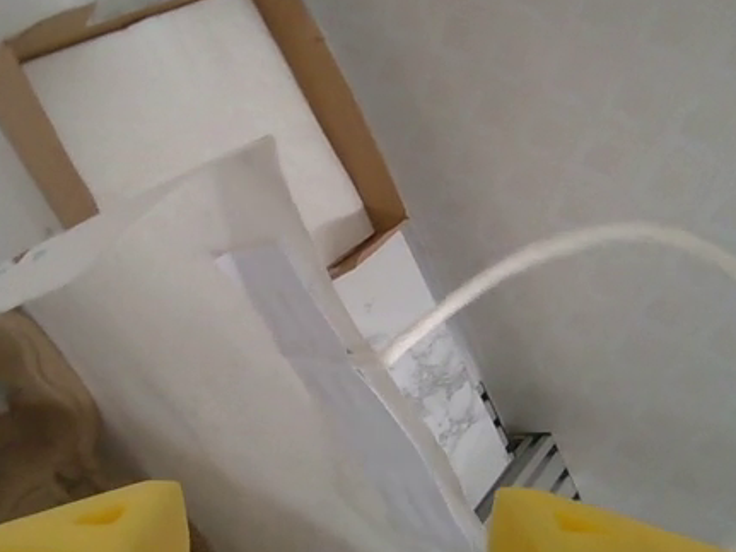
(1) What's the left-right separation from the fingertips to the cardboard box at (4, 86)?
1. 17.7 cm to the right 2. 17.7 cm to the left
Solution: 2
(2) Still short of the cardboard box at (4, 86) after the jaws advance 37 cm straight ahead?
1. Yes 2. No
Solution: 2
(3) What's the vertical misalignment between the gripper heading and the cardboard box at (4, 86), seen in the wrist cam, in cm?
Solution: 0.4 cm up
